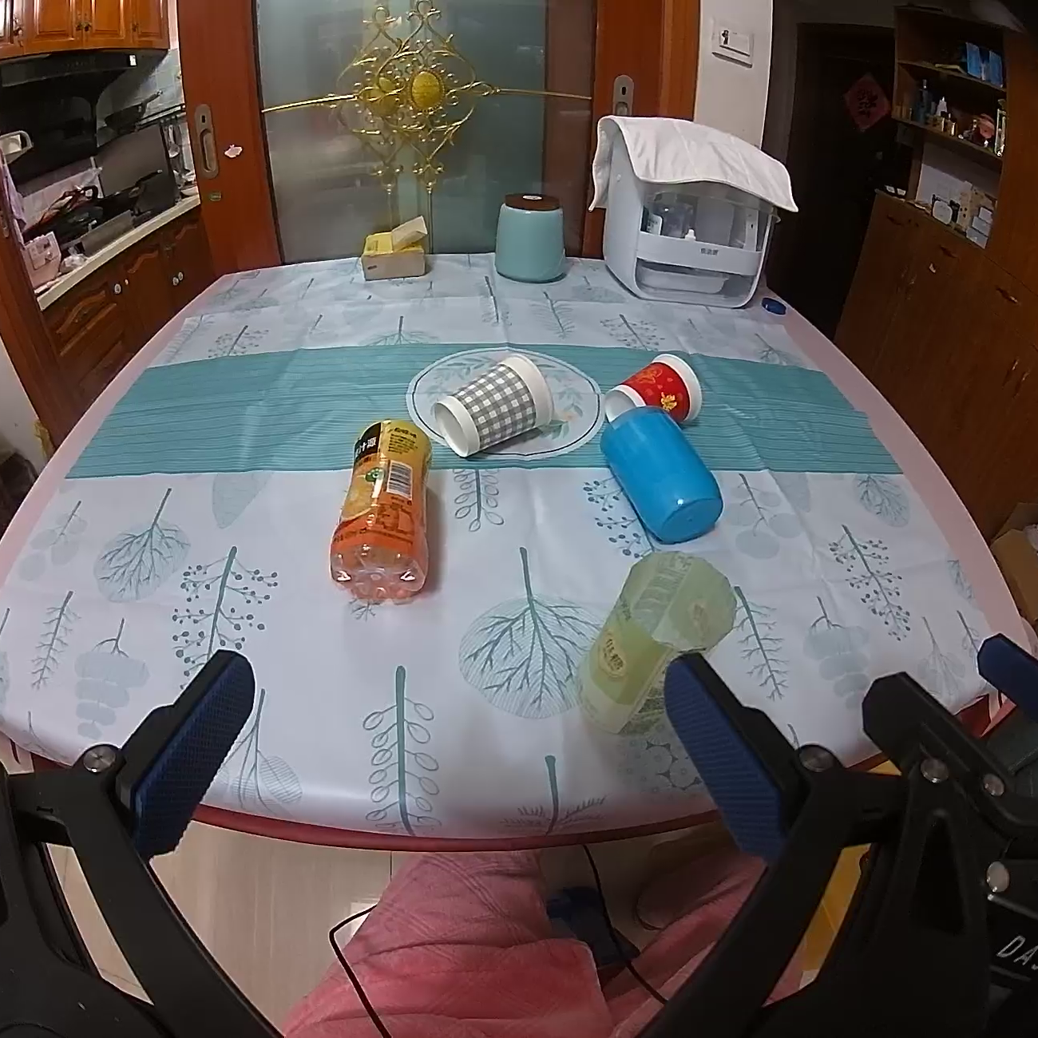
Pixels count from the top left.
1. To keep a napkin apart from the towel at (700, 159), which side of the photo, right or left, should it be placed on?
left
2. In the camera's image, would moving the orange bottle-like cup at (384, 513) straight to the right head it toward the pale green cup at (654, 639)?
yes
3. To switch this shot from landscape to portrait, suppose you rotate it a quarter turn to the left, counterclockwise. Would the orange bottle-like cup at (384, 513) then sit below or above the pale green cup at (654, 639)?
below
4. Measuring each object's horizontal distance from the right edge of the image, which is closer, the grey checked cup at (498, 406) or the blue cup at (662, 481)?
the blue cup
